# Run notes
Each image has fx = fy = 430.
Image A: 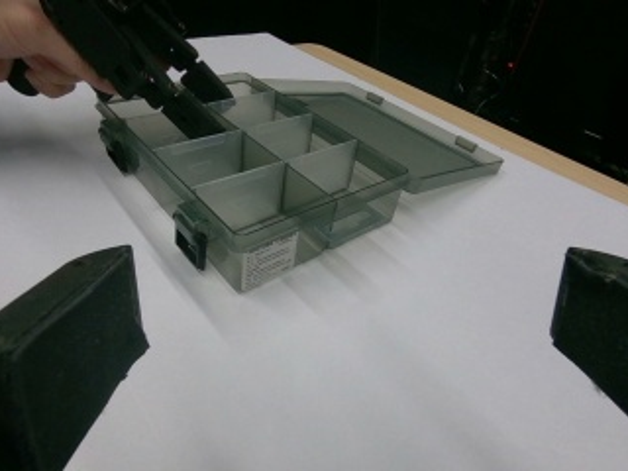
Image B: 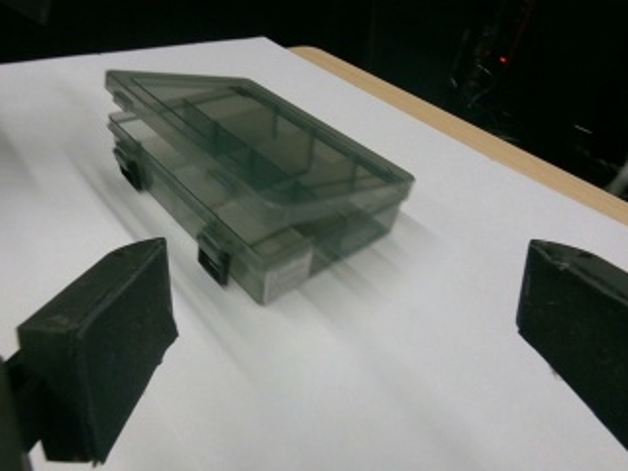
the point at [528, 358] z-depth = 0.247 metres
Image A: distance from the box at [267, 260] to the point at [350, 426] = 0.091 metres
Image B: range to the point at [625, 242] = 0.345 metres
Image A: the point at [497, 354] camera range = 0.219 metres
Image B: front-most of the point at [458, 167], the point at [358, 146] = the point at [358, 146]
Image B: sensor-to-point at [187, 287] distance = 0.255 metres
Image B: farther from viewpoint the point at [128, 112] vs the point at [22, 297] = the point at [128, 112]
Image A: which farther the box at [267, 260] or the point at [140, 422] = the box at [267, 260]
